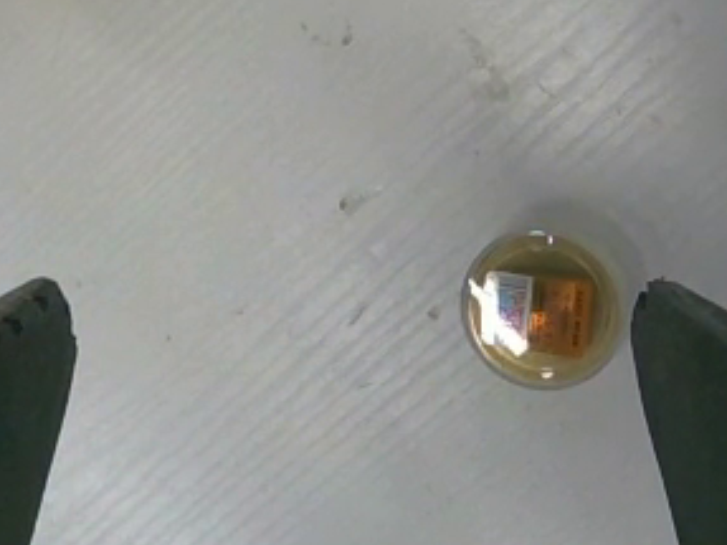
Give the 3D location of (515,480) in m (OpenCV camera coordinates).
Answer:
(0.039, 0.053, 0.259)

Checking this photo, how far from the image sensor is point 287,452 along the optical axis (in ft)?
0.913

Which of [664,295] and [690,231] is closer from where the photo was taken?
[664,295]

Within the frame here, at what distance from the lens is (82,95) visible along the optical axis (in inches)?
11.06

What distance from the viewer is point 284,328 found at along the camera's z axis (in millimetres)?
273

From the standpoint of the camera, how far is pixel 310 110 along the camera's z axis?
26.0 cm

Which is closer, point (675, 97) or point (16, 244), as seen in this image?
point (675, 97)

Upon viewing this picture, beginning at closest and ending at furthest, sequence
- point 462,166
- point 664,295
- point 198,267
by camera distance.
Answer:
point 664,295 → point 462,166 → point 198,267

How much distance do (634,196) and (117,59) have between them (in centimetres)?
14.7

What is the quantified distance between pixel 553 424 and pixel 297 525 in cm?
7.9

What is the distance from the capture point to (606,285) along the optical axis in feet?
0.763

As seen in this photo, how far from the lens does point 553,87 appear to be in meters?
0.239

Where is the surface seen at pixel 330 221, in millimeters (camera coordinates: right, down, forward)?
(-9, -14, 264)

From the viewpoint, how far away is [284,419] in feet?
0.909

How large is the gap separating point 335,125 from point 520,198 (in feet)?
0.172

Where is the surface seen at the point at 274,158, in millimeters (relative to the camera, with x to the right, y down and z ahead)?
(-24, -31, 266)

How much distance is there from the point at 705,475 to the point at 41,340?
0.088 metres

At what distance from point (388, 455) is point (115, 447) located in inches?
3.33

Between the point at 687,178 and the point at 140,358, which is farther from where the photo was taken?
the point at 140,358

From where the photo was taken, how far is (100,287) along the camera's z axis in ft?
0.949

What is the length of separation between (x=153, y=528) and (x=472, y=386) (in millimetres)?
108

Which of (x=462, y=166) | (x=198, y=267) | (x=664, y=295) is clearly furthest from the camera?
(x=198, y=267)

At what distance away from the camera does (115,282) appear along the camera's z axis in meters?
0.287
